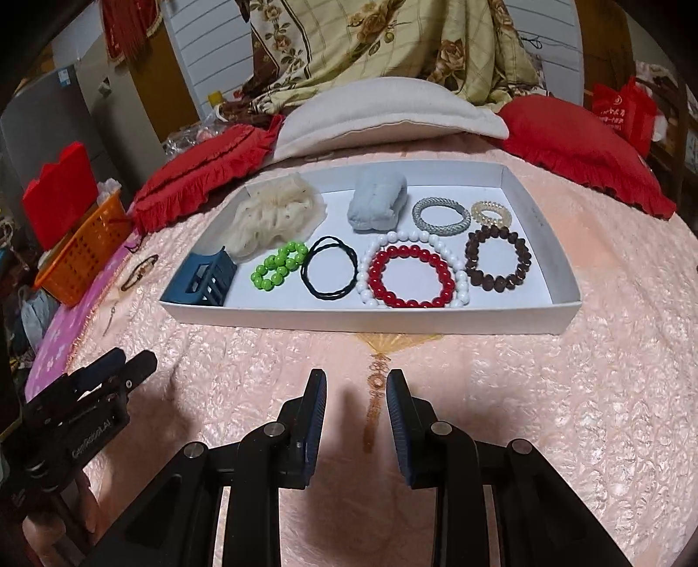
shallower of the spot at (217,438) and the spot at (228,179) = the spot at (217,438)
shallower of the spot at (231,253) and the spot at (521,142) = the spot at (231,253)
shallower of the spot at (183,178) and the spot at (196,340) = the spot at (196,340)
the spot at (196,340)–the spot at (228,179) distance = 27.4 centimetres
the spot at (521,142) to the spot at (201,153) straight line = 55.9 centimetres
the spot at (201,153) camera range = 37.9 centimetres
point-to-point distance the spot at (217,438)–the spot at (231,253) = 17.4 centimetres
